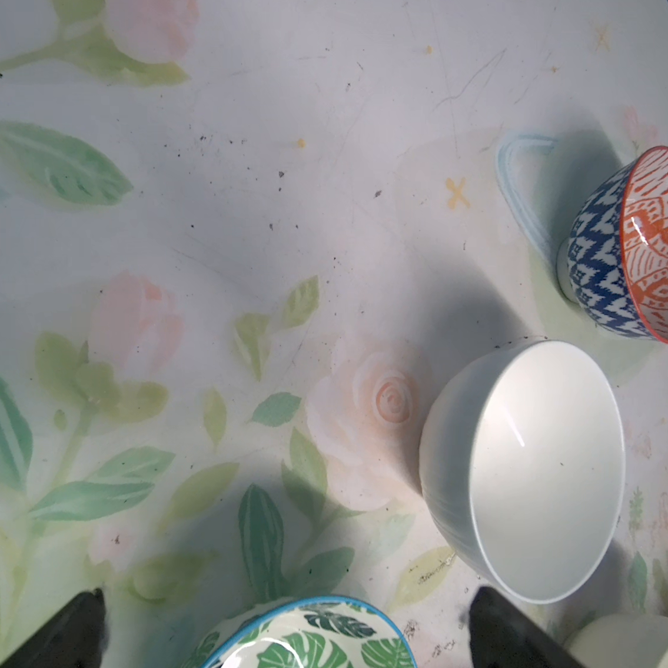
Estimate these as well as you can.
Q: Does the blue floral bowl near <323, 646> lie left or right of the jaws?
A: right
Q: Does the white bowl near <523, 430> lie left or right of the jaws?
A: right
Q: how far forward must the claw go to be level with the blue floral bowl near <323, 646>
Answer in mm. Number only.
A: 54
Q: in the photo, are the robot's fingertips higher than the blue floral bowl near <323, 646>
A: yes
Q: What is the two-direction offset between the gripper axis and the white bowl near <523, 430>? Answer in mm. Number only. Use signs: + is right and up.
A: [148, -54]
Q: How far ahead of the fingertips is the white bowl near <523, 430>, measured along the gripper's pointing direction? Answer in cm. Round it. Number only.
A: 14
